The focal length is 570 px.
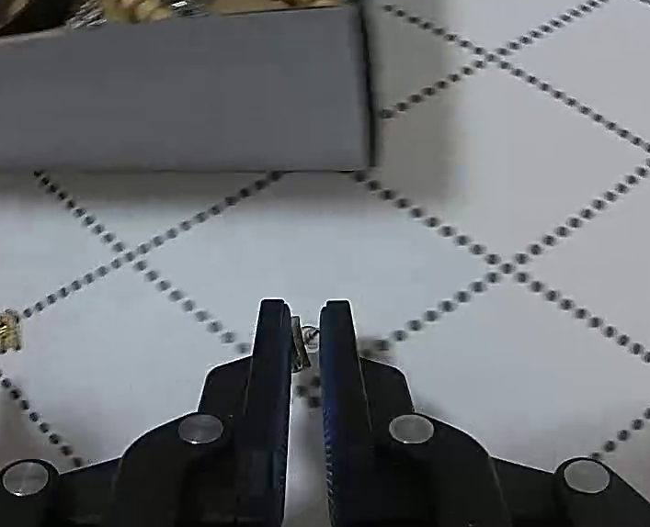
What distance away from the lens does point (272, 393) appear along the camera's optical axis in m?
0.088

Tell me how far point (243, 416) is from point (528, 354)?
86mm

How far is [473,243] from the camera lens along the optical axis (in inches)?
5.91

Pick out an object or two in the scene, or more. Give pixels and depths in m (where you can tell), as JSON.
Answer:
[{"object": "white diamond-pattern cloth", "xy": [584, 118], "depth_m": 0.155}, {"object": "small gold earring", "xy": [302, 345]}, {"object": "white cardboard box", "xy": [133, 91], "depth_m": 0.121}]

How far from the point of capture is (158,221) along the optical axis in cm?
16.2

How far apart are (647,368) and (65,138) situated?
0.569 ft

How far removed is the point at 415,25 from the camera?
0.561 feet

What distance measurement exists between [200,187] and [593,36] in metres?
0.137

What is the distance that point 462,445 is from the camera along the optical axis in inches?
2.86

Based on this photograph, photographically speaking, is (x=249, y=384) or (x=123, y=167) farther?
(x=123, y=167)

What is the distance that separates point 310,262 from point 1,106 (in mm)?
94

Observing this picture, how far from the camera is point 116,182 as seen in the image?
0.167 m

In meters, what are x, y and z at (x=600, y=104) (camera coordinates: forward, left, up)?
(0.156, -0.086, 0.046)

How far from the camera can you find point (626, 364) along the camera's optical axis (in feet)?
0.445

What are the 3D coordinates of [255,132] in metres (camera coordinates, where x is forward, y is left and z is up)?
(0.139, 0.018, 0.033)

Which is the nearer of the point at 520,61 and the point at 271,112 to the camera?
the point at 271,112

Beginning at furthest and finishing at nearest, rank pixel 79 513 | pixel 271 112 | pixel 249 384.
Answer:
pixel 271 112
pixel 249 384
pixel 79 513

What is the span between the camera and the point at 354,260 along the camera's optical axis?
153mm
